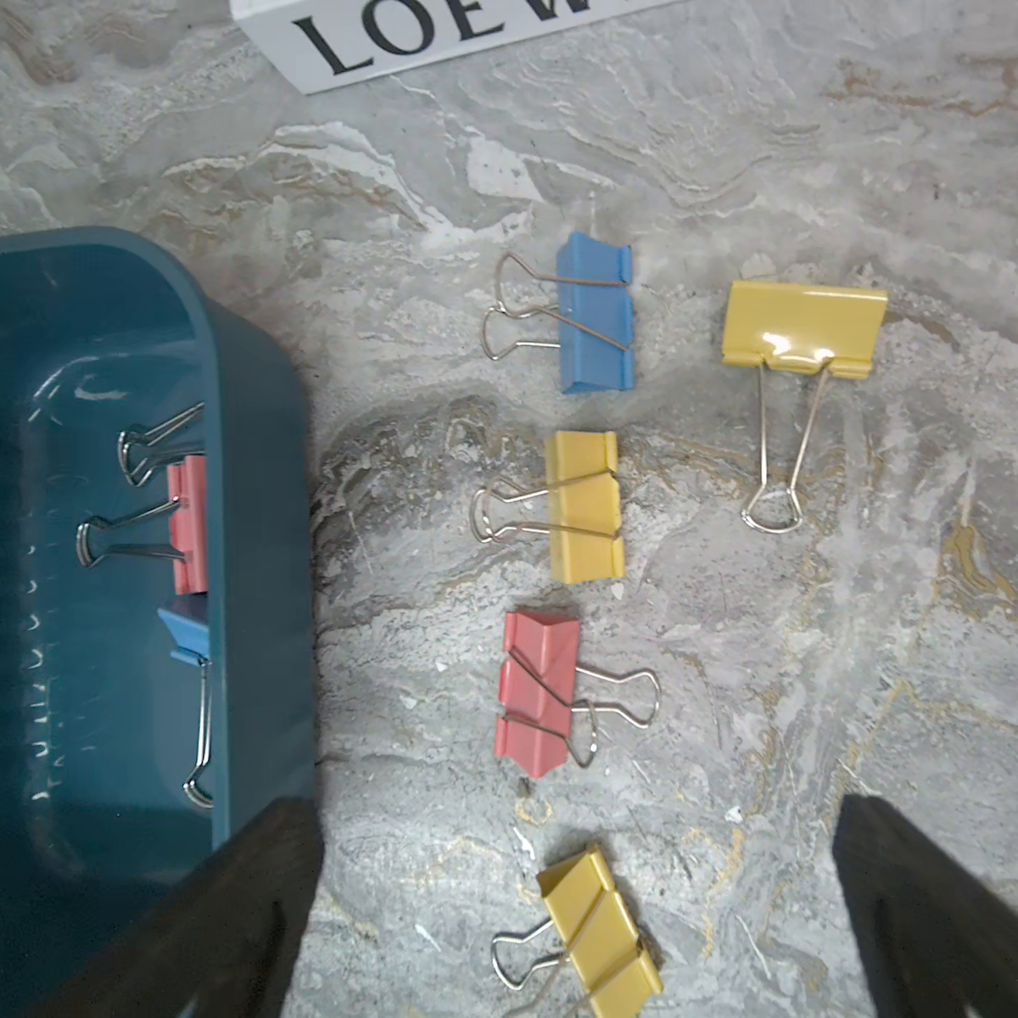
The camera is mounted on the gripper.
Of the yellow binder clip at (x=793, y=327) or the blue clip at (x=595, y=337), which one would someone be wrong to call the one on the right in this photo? the blue clip
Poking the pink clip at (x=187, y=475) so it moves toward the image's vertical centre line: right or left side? left
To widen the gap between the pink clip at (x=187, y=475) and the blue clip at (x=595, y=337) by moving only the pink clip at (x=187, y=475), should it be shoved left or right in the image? left
